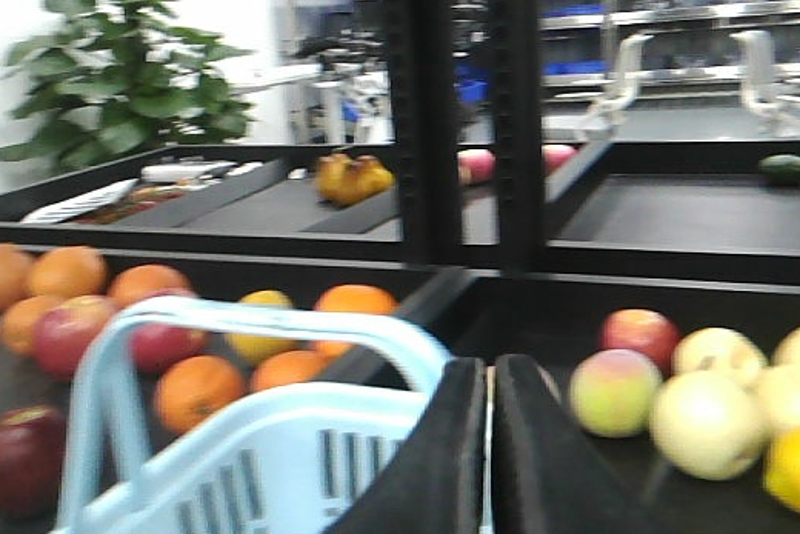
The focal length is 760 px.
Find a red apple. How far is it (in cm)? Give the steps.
Position in the image: (31, 433)
Endpoints: (30, 407), (30, 516)
Size in pixels = 516 − 407 = 109 px
Real size ≈ 8.4 cm
Depth = focal length × real size / size in pixels = 760 × 8.4 / 109 = 58.6 cm
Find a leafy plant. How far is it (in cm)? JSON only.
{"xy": [126, 82], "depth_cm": 272.9}
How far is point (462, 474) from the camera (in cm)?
8.3
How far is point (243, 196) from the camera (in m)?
1.705
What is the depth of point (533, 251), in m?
0.917
